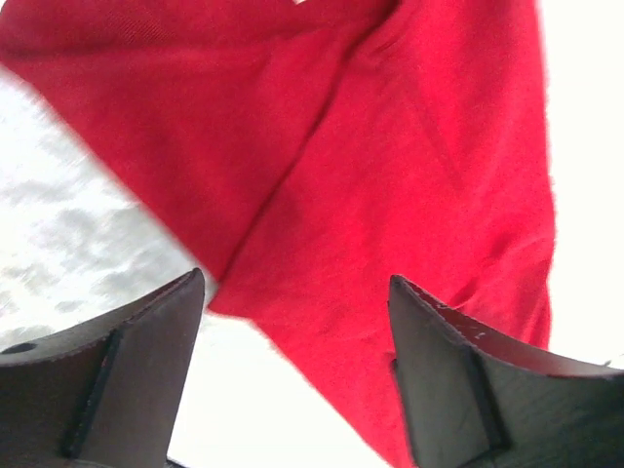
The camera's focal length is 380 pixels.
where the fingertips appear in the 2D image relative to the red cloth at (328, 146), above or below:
Below
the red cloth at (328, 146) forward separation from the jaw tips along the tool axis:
0.098m
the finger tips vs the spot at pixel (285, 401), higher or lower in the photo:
Higher
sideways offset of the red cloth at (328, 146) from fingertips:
Right by 0.015m
